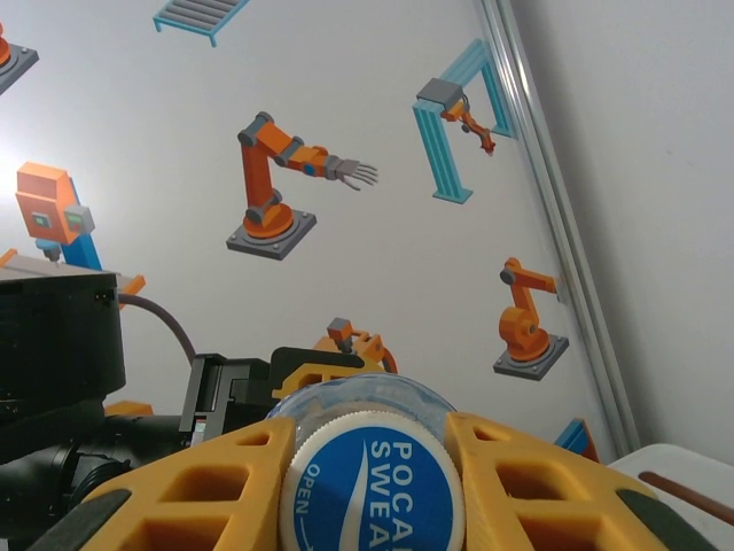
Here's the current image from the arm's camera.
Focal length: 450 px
What is the Euclidean distance between the surface at 399,517 and the surface at 523,423? No need to be exact.
67 centimetres
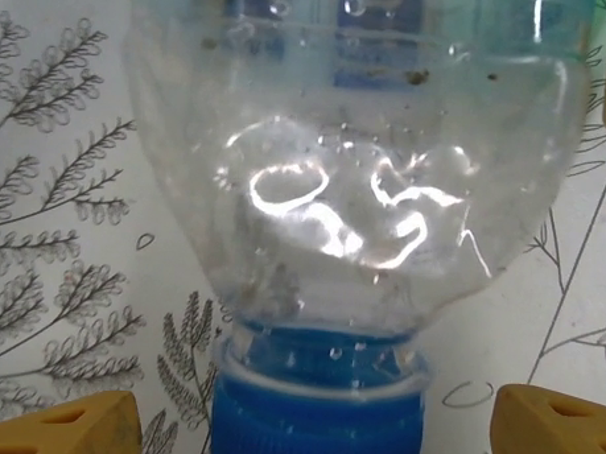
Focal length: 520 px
What is the Euclidean distance between the surface at 114,363 and the surface at 20,28? No need to be exact.
7 centimetres
